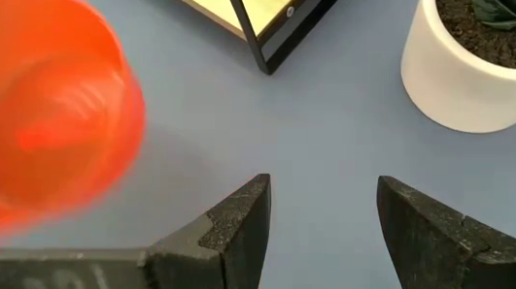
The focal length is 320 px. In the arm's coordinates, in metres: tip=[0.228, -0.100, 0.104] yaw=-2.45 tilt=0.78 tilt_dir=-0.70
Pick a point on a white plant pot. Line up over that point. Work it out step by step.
White plant pot: at (477, 95)
Going straight down, the gripper lands at: (340, 227)
Gap right in the image ~ 0.081 m
Gap up in the image ~ 0.063 m
Image right, in the arm's axes = (cos(yaw), sin(yaw)) = (cos(-2.45), sin(-2.45)) = (-0.770, -0.638)
Image up, in the arm's axes = (-sin(yaw), cos(yaw)) = (0.638, -0.770)
Move = gap right * image right + gap up * image up = 0.081 * (-0.770, -0.638) + 0.063 * (0.638, -0.770) = (-0.022, -0.100) m
Target = tip + move = (0.228, -0.100) + (-0.022, -0.100) = (0.206, -0.200) m
Length of the move = sqrt((-0.022)**2 + (-0.100)**2) = 0.102 m
Already lined up (within 0.02 m)? 0.102 >= 0.02, so no
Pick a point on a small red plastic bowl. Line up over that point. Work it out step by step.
Small red plastic bowl: at (64, 110)
Going straight down, the gripper lands at: (340, 227)
Gap right in the image ~ -0.132 m
Gap up in the image ~ 0.047 m
Image right, in the arm's axes = (cos(yaw), sin(yaw)) = (cos(-2.45), sin(-2.45)) = (-0.770, -0.638)
Image up, in the arm's axes = (-sin(yaw), cos(yaw)) = (0.638, -0.770)
Move = gap right * image right + gap up * image up = -0.132 * (-0.770, -0.638) + 0.047 * (0.638, -0.770) = (0.132, 0.048) m
Target = tip + move = (0.228, -0.100) + (0.132, 0.048) = (0.360, -0.052) m
Length of the move = sqrt(0.132**2 + 0.048**2) = 0.140 m
Already lined up (within 0.02 m)? 0.140 >= 0.02, so no
